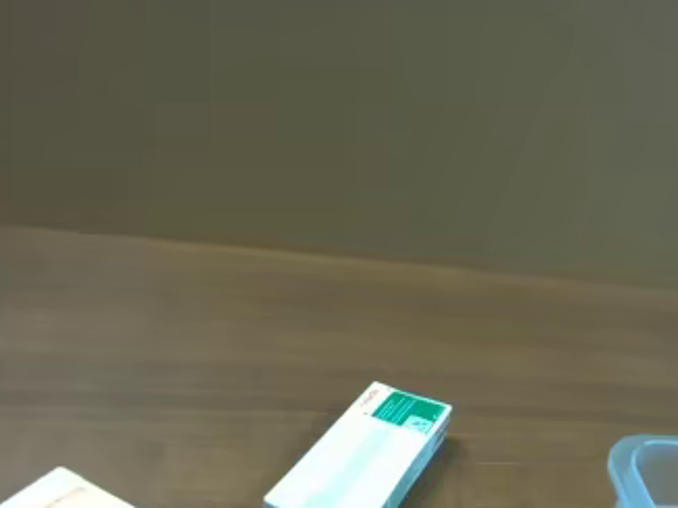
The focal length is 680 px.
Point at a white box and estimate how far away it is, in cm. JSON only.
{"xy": [330, 506], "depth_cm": 30.5}
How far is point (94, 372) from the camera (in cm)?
41.5
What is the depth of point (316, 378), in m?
0.440
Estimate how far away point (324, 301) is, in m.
0.535
